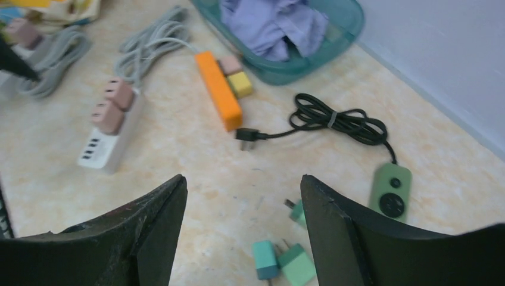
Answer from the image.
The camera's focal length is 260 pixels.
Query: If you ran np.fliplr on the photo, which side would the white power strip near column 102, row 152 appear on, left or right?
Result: right
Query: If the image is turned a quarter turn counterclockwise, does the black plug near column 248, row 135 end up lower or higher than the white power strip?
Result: higher
